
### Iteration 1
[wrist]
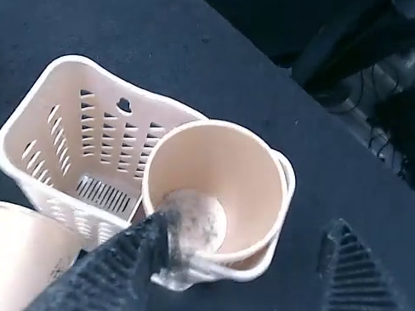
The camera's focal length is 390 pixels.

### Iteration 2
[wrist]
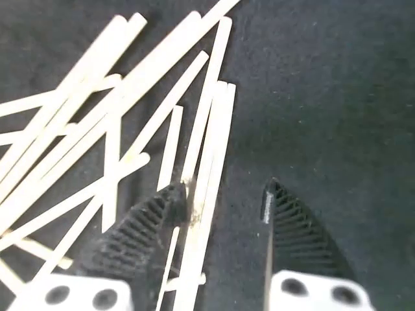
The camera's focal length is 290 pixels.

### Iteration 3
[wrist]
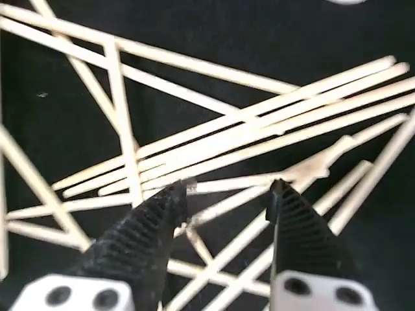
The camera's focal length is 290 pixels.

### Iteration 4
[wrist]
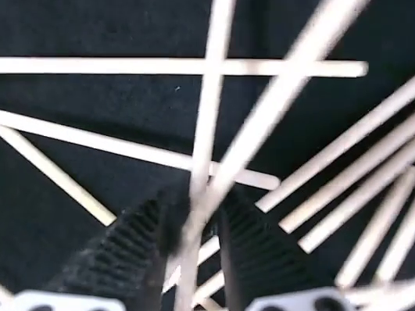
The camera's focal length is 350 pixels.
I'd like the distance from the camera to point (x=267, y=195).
around 15.6 centimeters

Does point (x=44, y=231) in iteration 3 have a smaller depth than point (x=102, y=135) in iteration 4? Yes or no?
no

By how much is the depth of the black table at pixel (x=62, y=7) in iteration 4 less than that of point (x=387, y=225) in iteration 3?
4.8 centimeters

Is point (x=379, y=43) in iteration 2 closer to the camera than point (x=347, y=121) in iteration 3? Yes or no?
yes

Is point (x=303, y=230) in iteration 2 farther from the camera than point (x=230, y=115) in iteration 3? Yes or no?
no

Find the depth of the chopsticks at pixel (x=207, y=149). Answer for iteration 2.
around 15.2 centimeters

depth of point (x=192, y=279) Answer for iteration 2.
around 17.2 centimeters

